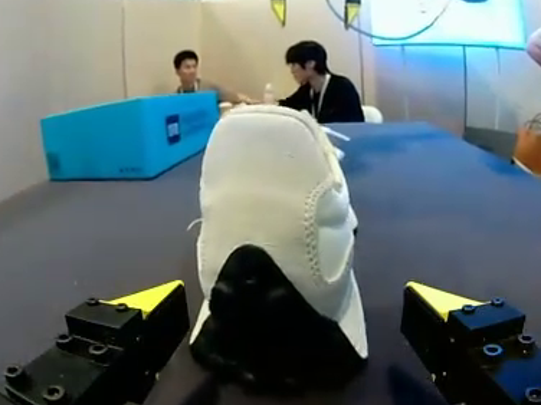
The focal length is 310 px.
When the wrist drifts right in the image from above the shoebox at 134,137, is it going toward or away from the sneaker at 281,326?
Toward.
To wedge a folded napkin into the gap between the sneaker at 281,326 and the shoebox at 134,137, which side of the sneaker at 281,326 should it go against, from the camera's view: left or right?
Left.
